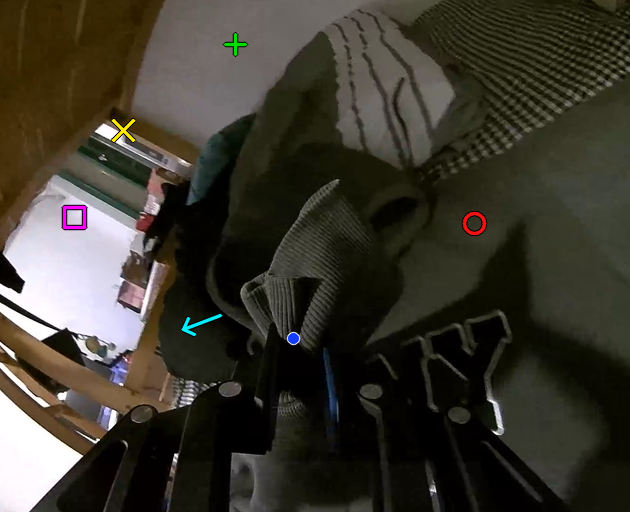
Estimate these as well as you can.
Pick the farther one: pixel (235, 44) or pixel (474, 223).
pixel (235, 44)
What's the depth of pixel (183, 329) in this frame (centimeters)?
50.9 centimeters
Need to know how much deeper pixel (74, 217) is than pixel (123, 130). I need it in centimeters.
63.0 centimeters
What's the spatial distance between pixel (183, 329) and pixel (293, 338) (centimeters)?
47.9 centimeters
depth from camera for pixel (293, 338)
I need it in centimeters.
11.4 centimeters
